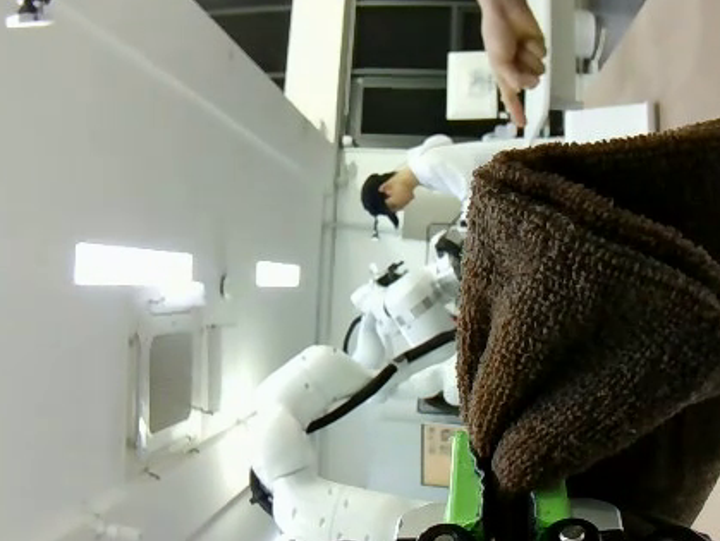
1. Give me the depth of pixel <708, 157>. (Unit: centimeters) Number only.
10.1
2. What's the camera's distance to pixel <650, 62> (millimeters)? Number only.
648
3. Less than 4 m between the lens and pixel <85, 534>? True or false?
true
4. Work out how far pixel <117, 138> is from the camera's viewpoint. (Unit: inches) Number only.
101.2
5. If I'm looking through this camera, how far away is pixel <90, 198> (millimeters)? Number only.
2410
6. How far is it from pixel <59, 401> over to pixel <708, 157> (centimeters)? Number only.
251.3
